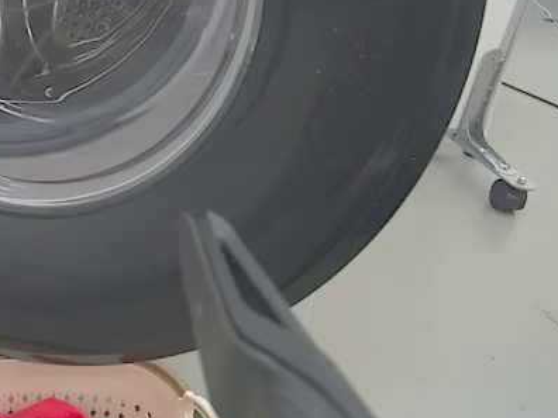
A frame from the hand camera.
Measured from the camera, the closer of the spot at (389, 37) and the spot at (493, 390) is the spot at (389, 37).
Between the spot at (498, 127) and the spot at (320, 163), the object deeper in the scene is the spot at (498, 127).
The distance between the camera and the spot at (38, 377) comes out to 55.9 centimeters.
